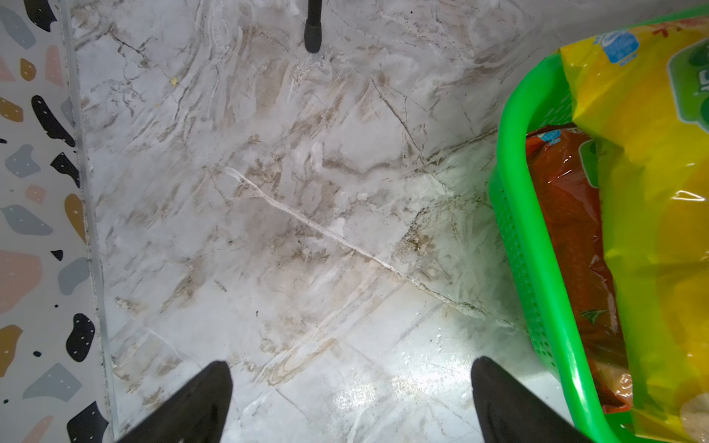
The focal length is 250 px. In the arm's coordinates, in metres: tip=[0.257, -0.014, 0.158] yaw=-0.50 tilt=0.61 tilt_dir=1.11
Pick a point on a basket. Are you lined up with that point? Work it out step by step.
Basket: pixel (537, 106)
Spot straight below the gripper: (355, 308)
Gap right in the picture ≈ 0.121 m
Gap up in the picture ≈ 0.132 m
Picture right, in the arm's axes = (cos(yaw), sin(yaw)) = (cos(-0.50), sin(-0.50)) = (0.878, -0.479)
Picture up, in the arm's axes = (-sin(yaw), cos(yaw)) = (0.479, 0.878)
Move = gap right × picture right + gap up × picture up = 0.121 × (0.878, -0.479) + 0.132 × (0.479, 0.878) = (0.169, 0.058) m
New position = tip + move = (0.257, -0.014) + (0.169, 0.058) = (0.426, 0.044) m
Length of the move = √(0.169² + 0.058²) = 0.179 m
Lined up (within 0.02 m)? 0.179 ≥ 0.02, so no
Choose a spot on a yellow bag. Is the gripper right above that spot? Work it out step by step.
Yellow bag: pixel (636, 72)
Spot straight below the gripper: (355, 308)
Gap right in the picture ≈ 0.147 m
Gap up in the picture ≈ 0.128 m
Picture right, in the arm's axes = (cos(yaw), sin(yaw)) = (cos(-0.50), sin(-0.50)) = (0.878, -0.479)
Picture up, in the arm's axes = (-sin(yaw), cos(yaw)) = (0.479, 0.878)
Move = gap right × picture right + gap up × picture up = 0.147 × (0.878, -0.479) + 0.128 × (0.479, 0.878) = (0.190, 0.042) m
New position = tip + move = (0.257, -0.014) + (0.190, 0.042) = (0.447, 0.028) m
Length of the move = √(0.190² + 0.042²) = 0.195 m
Lined up (within 0.02 m)? 0.195 ≥ 0.02, so no
